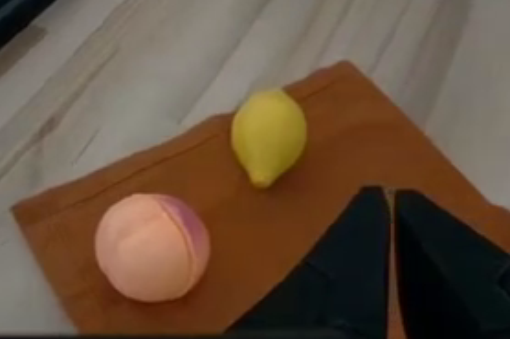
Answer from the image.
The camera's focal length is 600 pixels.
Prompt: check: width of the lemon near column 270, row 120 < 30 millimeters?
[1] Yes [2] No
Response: [2] No

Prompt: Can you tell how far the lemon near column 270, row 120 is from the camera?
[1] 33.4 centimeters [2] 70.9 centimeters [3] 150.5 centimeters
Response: [1] 33.4 centimeters

